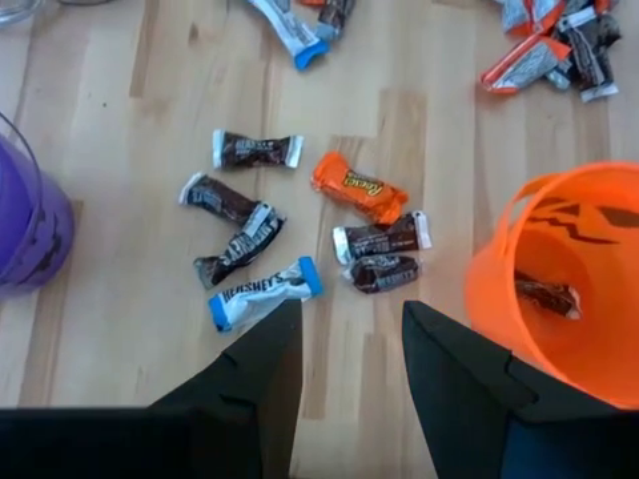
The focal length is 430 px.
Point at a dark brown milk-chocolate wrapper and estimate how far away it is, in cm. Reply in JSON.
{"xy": [401, 237], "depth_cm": 35.7}
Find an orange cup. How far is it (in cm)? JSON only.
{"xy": [618, 233], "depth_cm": 31.8}
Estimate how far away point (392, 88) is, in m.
0.387
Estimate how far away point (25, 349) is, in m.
0.338
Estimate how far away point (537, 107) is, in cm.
39.0
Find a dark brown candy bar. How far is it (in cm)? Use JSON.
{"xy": [378, 273], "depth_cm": 34.0}
